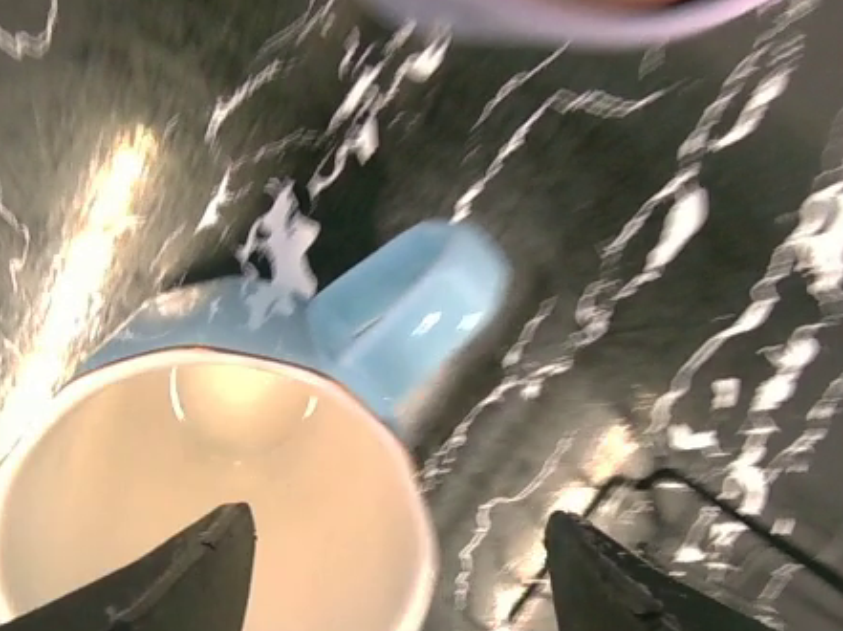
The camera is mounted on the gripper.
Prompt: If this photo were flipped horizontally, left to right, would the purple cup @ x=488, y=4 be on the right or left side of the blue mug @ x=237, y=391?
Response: left

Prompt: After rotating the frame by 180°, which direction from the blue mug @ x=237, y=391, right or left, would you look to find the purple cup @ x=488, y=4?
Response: left

